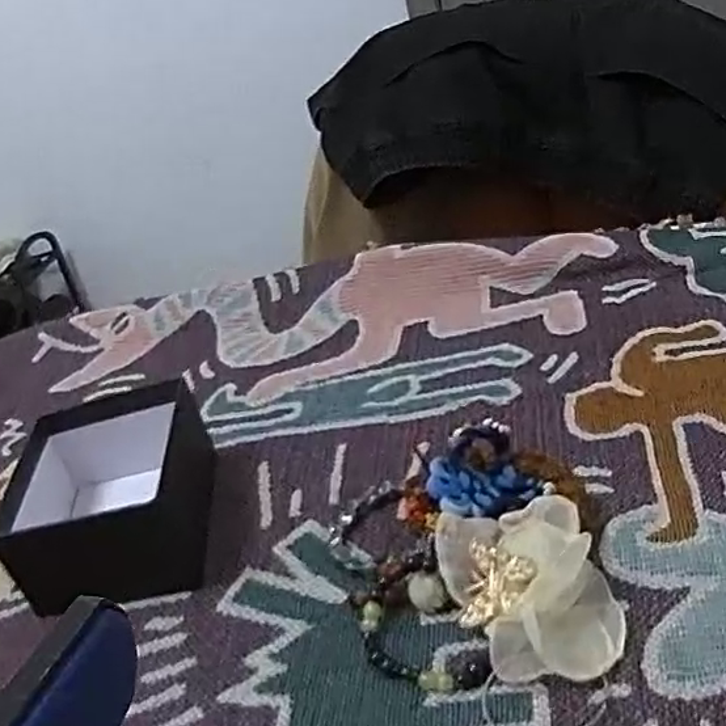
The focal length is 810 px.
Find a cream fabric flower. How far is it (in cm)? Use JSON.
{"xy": [518, 573], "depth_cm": 33.9}
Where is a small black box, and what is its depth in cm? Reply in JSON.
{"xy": [139, 455], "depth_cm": 47.2}
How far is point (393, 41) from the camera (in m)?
0.835
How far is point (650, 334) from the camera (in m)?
0.512
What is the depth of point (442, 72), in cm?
78.4
